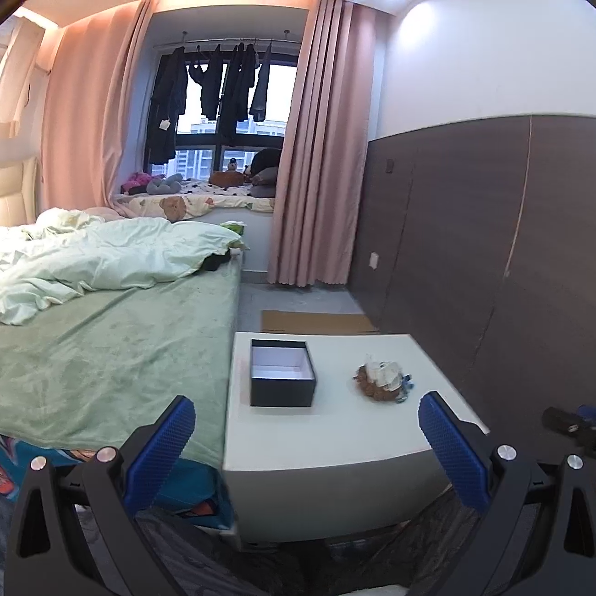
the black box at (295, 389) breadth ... 10.6 centimeters
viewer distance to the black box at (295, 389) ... 43.7 centimeters
